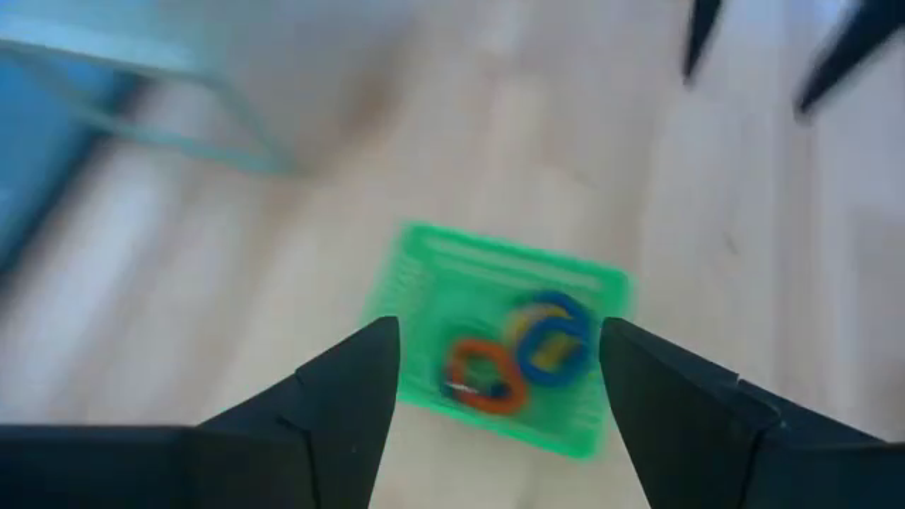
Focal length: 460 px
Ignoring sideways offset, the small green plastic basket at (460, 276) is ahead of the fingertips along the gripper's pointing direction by 228 mm.
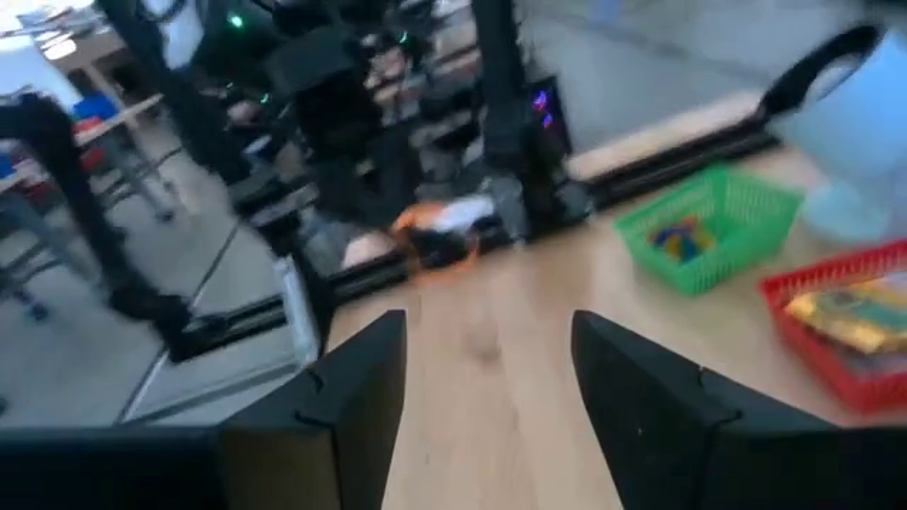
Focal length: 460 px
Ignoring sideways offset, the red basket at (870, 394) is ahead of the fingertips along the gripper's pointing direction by 164 mm.
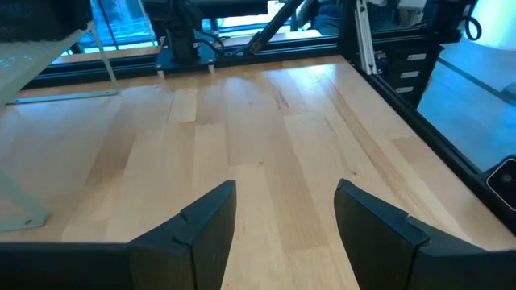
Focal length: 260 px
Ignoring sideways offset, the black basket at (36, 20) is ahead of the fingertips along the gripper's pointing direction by 274 mm.
